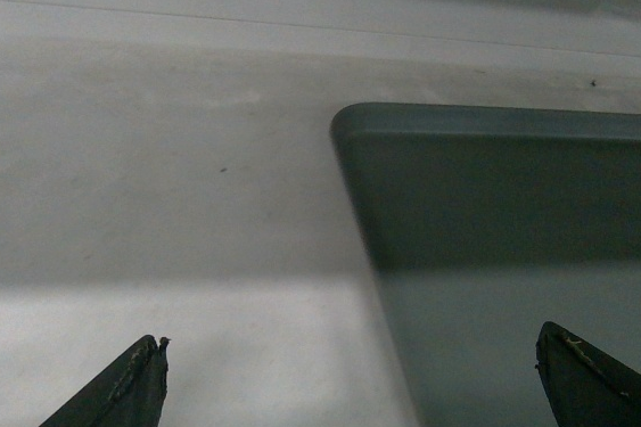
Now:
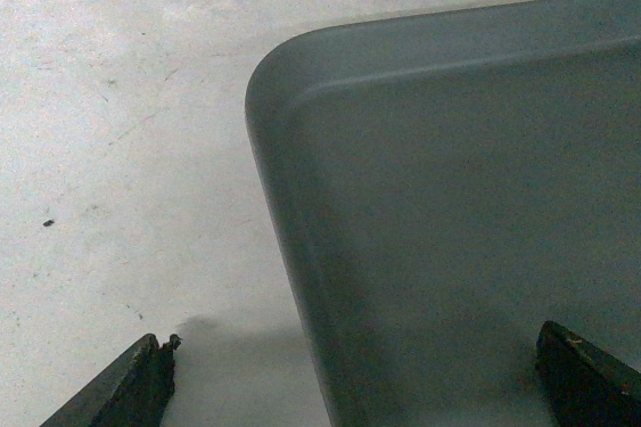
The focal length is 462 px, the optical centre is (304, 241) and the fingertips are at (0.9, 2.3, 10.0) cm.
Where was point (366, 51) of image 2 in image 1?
[395, 117]
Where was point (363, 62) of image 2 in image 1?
[393, 122]
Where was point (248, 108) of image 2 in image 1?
[331, 130]
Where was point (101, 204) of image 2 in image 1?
[249, 166]
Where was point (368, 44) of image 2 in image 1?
[397, 114]
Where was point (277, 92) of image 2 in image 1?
[345, 127]
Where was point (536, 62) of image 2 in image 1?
[490, 138]
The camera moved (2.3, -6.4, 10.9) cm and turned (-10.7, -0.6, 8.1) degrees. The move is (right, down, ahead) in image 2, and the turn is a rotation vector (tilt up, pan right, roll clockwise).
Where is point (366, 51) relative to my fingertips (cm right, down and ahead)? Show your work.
Same point in image 1: (395, 117)
Lens distortion: too large to triangulate
Depth by eye ≈ 14.9 cm
Right of the camera = (x − centre x) × depth / focal length = (366 − 304) × 14.9 / 462 = 2.0 cm
Down from the camera = (y − centre y) × depth / focal length = (51 − 241) × 14.9 / 462 = -6.1 cm
Offset = (right, down, depth) − fingertips = (2.0, -6.1, 14.9) − (0.9, 2.3, 10.0) = (1.1, -8.4, 4.9) cm
If I closed now, would that point be between the fingertips? no
